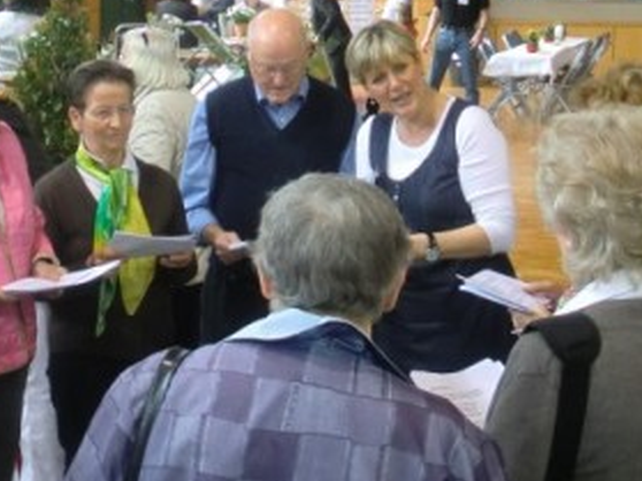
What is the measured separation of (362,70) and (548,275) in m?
4.06

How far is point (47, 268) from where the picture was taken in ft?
9.77

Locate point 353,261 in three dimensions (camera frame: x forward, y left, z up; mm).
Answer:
(1567, -35, -23)

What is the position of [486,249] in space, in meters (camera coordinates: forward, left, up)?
(3.07, -0.36, -0.02)

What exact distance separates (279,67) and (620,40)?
12398mm

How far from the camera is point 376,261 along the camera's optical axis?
1585 millimetres

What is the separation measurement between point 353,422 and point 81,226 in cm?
190

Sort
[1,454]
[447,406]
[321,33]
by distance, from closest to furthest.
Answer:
1. [447,406]
2. [1,454]
3. [321,33]

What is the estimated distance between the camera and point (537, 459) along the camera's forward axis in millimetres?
1624

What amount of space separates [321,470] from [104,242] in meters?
1.85

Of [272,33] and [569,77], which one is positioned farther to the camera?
[569,77]

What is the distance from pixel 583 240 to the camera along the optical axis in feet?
5.62

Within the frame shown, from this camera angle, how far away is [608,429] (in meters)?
1.62

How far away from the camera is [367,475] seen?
147 cm

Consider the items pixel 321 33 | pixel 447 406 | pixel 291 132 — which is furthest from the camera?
pixel 321 33

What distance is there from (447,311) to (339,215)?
1554 mm

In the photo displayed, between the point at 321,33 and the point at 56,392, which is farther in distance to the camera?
the point at 321,33

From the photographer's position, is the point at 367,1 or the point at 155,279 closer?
the point at 155,279

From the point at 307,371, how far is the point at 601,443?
0.36 metres

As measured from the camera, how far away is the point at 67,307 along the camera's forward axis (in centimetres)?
321

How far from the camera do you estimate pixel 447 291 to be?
3100 mm

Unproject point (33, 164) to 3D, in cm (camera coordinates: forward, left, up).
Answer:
(447, 93, 25)

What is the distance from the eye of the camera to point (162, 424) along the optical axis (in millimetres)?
1516
